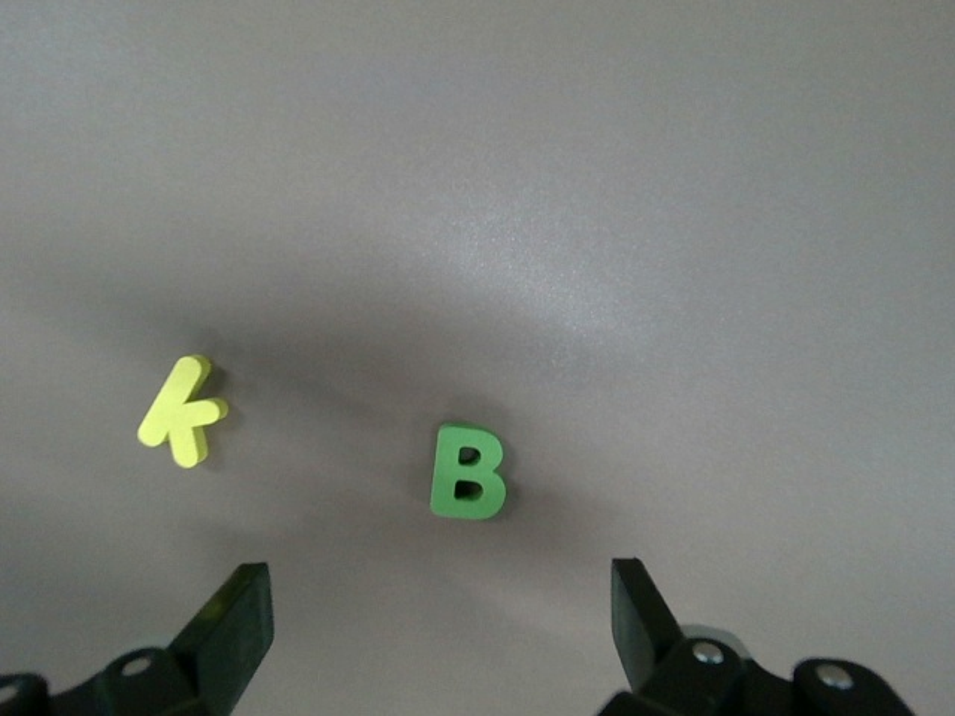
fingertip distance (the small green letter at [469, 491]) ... 3.7 centimeters
